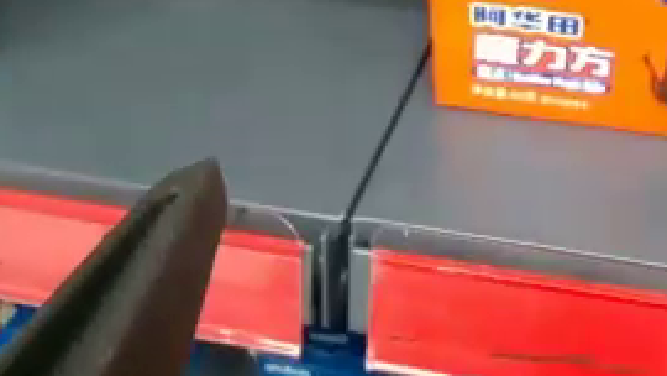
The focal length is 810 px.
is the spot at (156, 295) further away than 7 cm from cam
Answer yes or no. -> Yes
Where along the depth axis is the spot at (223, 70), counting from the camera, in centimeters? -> Roughly 33.4 cm.
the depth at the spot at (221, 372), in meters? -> The depth is 0.681 m.
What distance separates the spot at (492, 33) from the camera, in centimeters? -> Somewhere near 27.0 cm.
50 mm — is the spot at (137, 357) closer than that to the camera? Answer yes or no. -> No
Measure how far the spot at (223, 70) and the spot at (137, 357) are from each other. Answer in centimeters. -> Approximately 24.8 cm.
